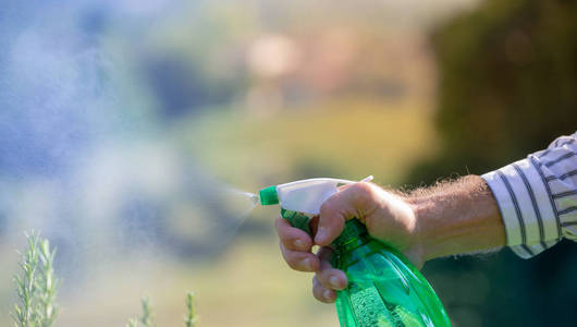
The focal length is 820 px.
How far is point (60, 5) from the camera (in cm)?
84.9
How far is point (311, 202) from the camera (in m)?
0.66
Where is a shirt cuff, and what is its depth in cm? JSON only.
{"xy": [524, 207], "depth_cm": 74.7}
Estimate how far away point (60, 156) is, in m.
0.74
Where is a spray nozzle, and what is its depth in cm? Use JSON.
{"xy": [303, 194], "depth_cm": 65.6}
